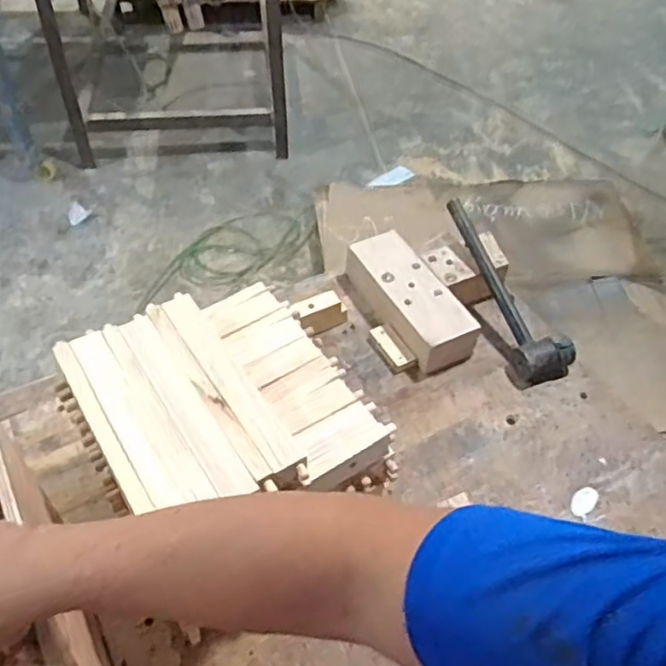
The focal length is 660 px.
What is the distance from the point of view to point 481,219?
7.320 feet

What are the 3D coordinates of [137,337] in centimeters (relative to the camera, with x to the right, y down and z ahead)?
(-20.6, 0.5, 69.7)

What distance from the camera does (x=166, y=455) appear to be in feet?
1.992

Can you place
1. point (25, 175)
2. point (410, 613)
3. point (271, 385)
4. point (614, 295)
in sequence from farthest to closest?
1. point (25, 175)
2. point (614, 295)
3. point (271, 385)
4. point (410, 613)

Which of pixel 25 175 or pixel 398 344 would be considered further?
pixel 25 175

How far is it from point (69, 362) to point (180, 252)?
1.588 meters

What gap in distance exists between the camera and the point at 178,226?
7.681 feet

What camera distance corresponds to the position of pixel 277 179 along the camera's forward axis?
8.509ft

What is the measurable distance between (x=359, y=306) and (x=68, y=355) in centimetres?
47.1

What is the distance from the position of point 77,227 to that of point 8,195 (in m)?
0.310

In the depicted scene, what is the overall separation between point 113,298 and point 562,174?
5.767 feet

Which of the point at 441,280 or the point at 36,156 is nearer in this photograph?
the point at 441,280

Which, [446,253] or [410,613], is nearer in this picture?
[410,613]

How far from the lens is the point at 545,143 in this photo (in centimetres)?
268.9

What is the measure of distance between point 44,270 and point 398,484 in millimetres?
1767

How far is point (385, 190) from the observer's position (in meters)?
2.287

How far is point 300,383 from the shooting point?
70.6 cm

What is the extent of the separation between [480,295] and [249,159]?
1.780 m

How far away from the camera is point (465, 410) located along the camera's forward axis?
0.903 m

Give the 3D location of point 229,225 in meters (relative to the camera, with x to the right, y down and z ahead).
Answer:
(-0.358, -0.370, 2.287)

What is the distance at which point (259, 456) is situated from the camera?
60.8 cm

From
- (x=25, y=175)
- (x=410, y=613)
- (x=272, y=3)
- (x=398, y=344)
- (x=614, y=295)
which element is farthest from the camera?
(x=25, y=175)

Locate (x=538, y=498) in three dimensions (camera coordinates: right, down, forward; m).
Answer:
(0.247, 0.199, 0.797)
